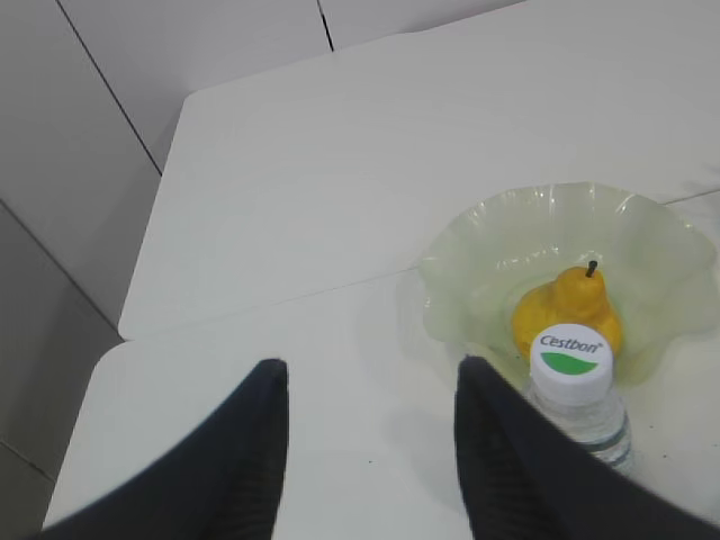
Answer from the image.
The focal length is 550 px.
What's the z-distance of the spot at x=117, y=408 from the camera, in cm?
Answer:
roughly 50.4 centimetres
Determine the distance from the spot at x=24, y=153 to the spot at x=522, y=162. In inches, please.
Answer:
roughly 36.7 inches
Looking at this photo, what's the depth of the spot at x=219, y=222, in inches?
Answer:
roughly 26.9 inches
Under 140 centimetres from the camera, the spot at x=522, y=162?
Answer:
yes
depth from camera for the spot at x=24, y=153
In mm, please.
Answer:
roughly 1059 millimetres
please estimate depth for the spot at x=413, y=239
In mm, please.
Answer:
roughly 577 millimetres
